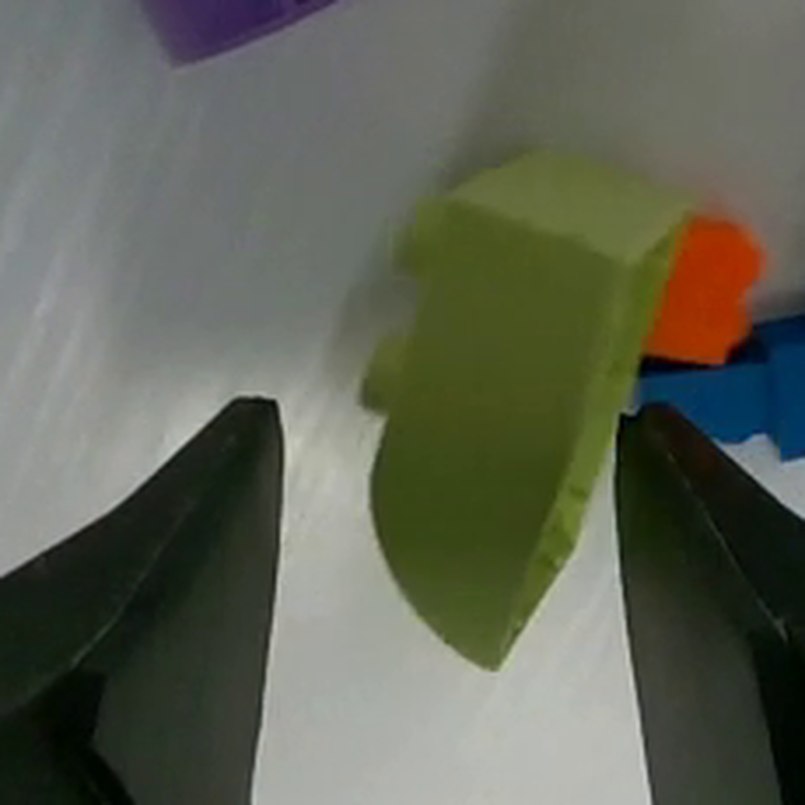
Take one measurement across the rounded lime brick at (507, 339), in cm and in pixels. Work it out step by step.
True size ≈ 5.1 cm
Edge pixels: (414, 610), (570, 157)
Size in pixels = √((570 - 414)² + (610 - 157)²) = 479 px
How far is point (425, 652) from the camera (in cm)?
18.2
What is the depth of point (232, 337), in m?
0.165
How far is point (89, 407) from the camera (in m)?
0.167
